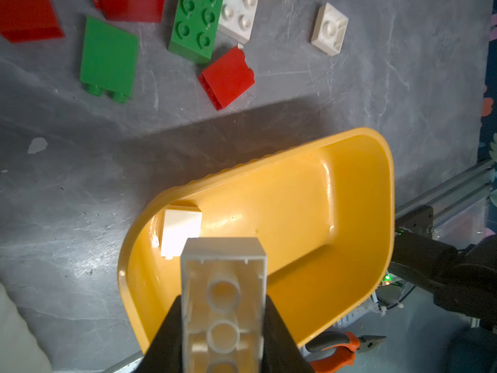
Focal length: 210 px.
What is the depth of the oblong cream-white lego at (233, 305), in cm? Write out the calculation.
Physical size ≈ 2.7 cm
Edge pixels: (181, 305), (265, 305)
Size in the image = 265 - 181 = 84 px
Distance = focal length · physical size / size in the image = 210 · 2.7 / 84 = 6.8 cm
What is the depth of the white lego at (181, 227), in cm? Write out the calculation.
Physical size ≈ 4.0 cm
Edge pixels: (178, 256), (183, 209)
Size in the image = √((183 - 178)² + (256 - 209)²) = 47 px
Distance = focal length · physical size / size in the image = 210 · 4.0 / 47 = 17.9 cm
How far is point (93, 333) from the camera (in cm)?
17.8
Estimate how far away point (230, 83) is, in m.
0.176
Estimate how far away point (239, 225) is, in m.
0.212
